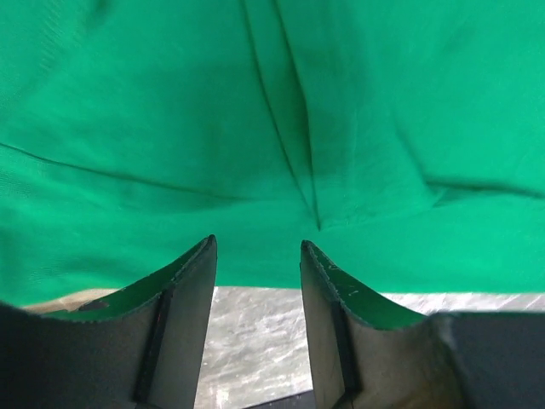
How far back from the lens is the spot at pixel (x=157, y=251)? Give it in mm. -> Approx. 187 millimetres.
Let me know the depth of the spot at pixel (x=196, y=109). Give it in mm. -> Approx. 143 millimetres.
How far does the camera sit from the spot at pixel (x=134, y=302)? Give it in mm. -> Approx. 78 millimetres.
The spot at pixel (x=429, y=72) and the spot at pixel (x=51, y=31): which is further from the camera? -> The spot at pixel (x=429, y=72).
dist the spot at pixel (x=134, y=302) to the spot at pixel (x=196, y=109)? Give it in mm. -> Approx. 91 millimetres.
